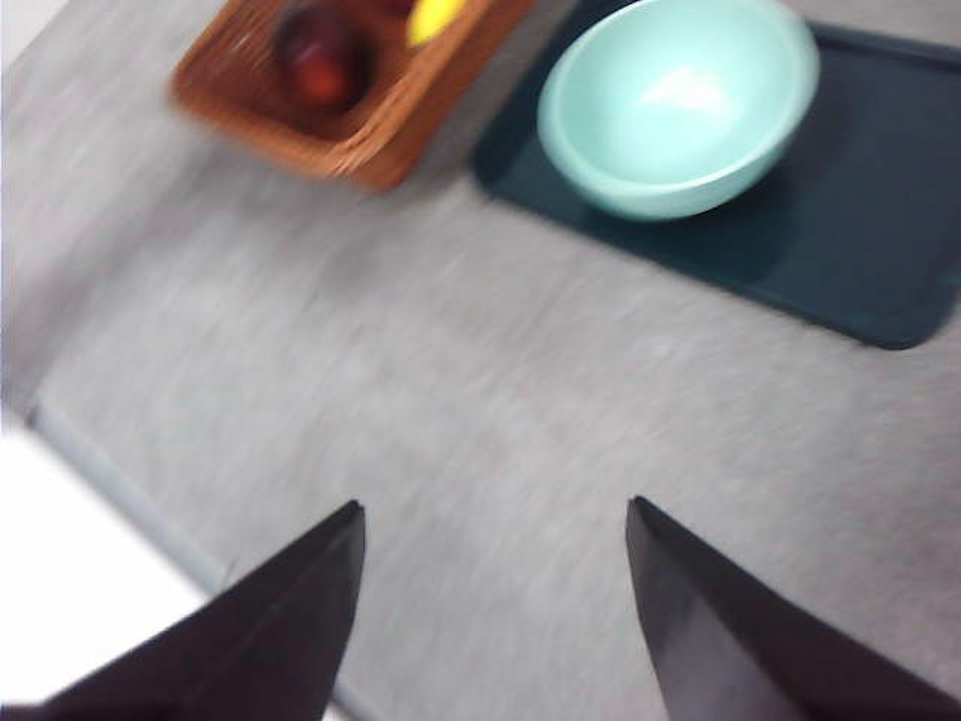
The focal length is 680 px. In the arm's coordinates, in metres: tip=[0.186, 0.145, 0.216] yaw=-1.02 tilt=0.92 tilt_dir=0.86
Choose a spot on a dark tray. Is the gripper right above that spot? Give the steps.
Dark tray: at (843, 241)
Spot straight below the gripper: (660, 637)
Offset right in the image ≈ 0.104 m
Offset up in the image ≈ 0.171 m
Image right, in the arm's axes = (cos(yaw), sin(yaw)) = (cos(-1.02), sin(-1.02)) = (0.523, -0.852)
Image up, in the arm's axes = (-sin(yaw), cos(yaw)) = (0.852, 0.523)
Move = offset right × image right + offset up × image up = 0.104 × (0.523, -0.852) + 0.171 × (0.852, 0.523) = (0.200, 0.001) m
Goal = tip + move = (0.186, 0.145) + (0.200, 0.001) = (0.386, 0.146) m
Distance to move = √(0.200² + 0.001²) = 0.200 m
Lined up (within 0.02 m)? 0.200 ≥ 0.02, so no
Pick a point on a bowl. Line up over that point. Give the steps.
Bowl: at (679, 98)
Spot straight below the gripper: (660, 637)
Offset right in the image ≈ 0.041 m
Offset up in the image ≈ 0.272 m
Image right, in the arm's axes = (cos(yaw), sin(yaw)) = (cos(-1.02), sin(-1.02)) = (0.523, -0.852)
Image up, in the arm's axes = (-sin(yaw), cos(yaw)) = (0.852, 0.523)
Move = offset right × image right + offset up × image up = 0.041 × (0.523, -0.852) + 0.272 × (0.852, 0.523) = (0.253, 0.107) m
Goal = tip + move = (0.186, 0.145) + (0.253, 0.107) = (0.439, 0.252) m
Distance to move = √(0.253² + 0.107²) = 0.275 m
Lined up before the move (within 0.02 m)? 0.275 ≥ 0.02, so no
